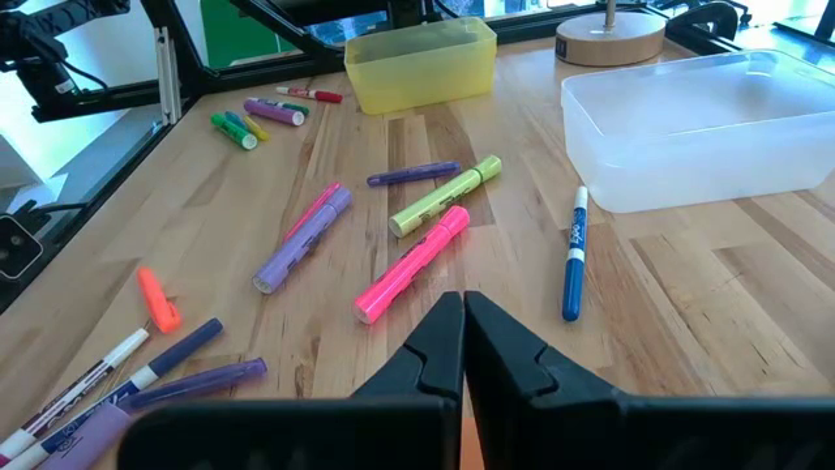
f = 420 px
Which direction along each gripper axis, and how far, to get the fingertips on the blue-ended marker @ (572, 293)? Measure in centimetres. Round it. right 8 cm, down 7 cm, forward 13 cm
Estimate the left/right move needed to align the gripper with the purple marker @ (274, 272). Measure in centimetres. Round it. left 12 cm
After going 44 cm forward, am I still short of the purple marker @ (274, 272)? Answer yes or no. no
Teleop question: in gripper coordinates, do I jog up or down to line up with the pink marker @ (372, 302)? down
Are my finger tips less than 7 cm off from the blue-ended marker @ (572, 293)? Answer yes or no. no
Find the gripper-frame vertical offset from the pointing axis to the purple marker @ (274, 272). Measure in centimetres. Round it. down 8 cm
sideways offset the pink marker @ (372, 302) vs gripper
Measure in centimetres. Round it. left 5 cm
